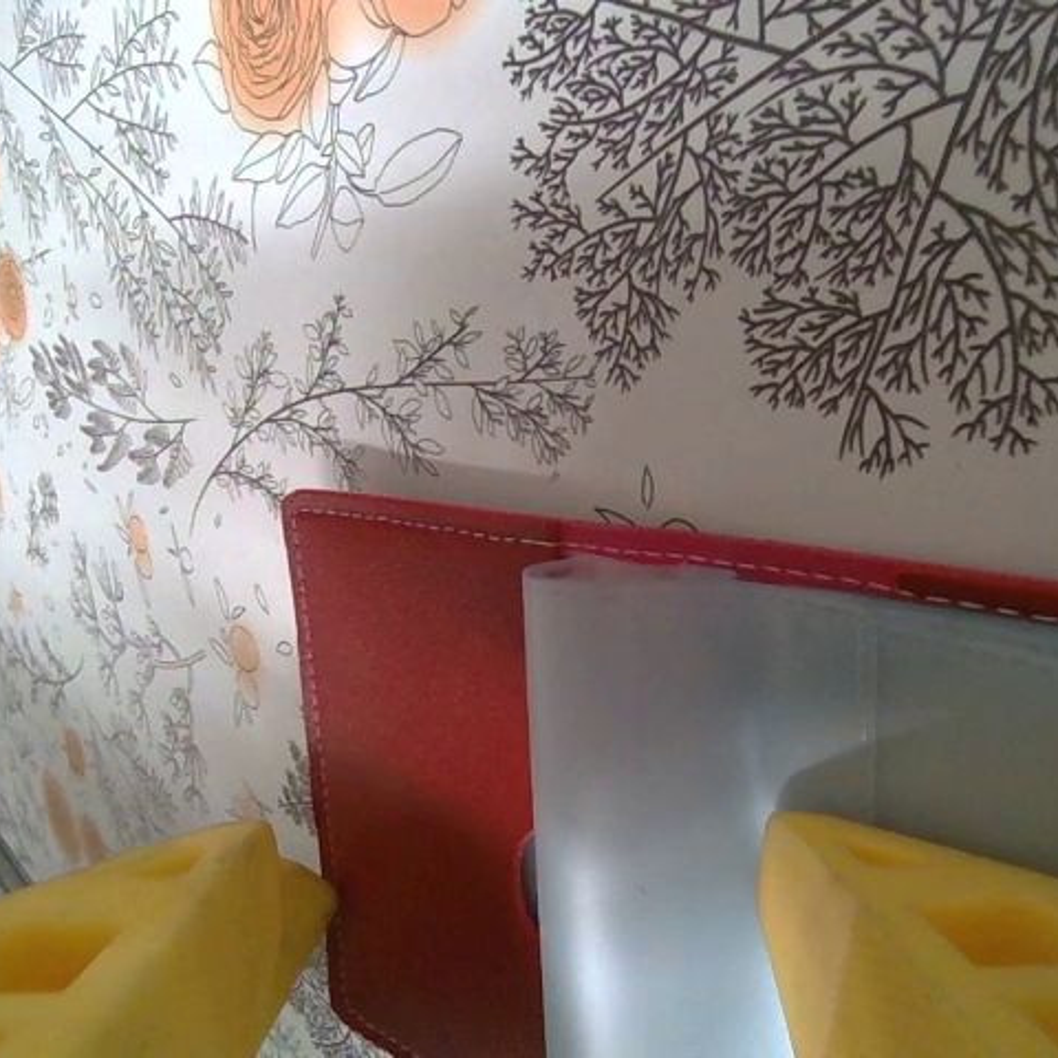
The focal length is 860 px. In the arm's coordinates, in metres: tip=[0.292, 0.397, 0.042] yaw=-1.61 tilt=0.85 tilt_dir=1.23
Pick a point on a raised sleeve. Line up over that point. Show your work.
Raised sleeve: at (684, 816)
Where the gripper would land: (631, 796)
Offset right in the picture: about 0.006 m
Offset up in the picture: about -0.001 m
Picture right, in the arm's axes = (cos(yaw), sin(yaw)) = (cos(-1.61), sin(-1.61)) = (-0.039, -0.999)
Picture up, in the arm's axes = (-sin(yaw), cos(yaw)) = (0.999, -0.039)
Move = offset right * picture right + offset up * picture up = 0.006 * (-0.039, -0.999) + (-0.001) * (0.999, -0.039) = (-0.001, -0.006) m
Goal = tip + move = (0.292, 0.397) + (-0.001, -0.006) = (0.291, 0.391) m
Length of the move = sqrt((-0.001)^2 + (-0.006)^2) = 0.006 m
Lined up before the move (within 0.02 m)? 0.006 < 0.02, so yes
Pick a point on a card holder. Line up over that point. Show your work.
Card holder: at (408, 750)
Where the gripper would land: (631, 796)
Offset right in the picture: about -0.046 m
Offset up in the picture: about -0.010 m (measured in the arm's xy plane; from this camera angle, the point appears above the landing spot)
Picture right, in the arm's axes = (cos(yaw), sin(yaw)) = (cos(-1.61), sin(-1.61)) = (-0.039, -0.999)
Picture up, in the arm's axes = (-sin(yaw), cos(yaw)) = (0.999, -0.039)
Move = offset right * picture right + offset up * picture up = -0.046 * (-0.039, -0.999) + (-0.010) * (0.999, -0.039) = (-0.008, 0.046) m
Goal = tip + move = (0.292, 0.397) + (-0.008, 0.046) = (0.284, 0.443) m
Length of the move = sqrt((-0.008)^2 + 0.046^2) = 0.047 m
Lined up before the move (within 0.02 m)? 0.047 >= 0.02, so no
